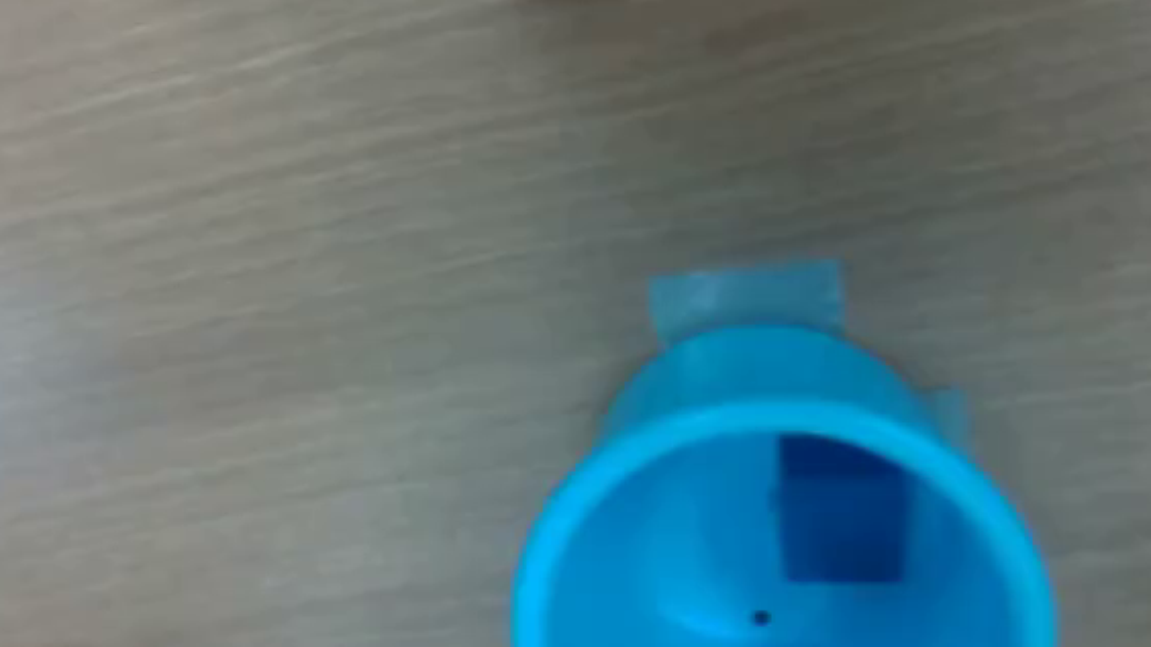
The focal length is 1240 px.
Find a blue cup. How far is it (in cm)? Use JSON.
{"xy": [770, 525], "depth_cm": 30.4}
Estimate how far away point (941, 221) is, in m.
0.277
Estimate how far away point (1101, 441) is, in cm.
29.0
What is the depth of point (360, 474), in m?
0.315
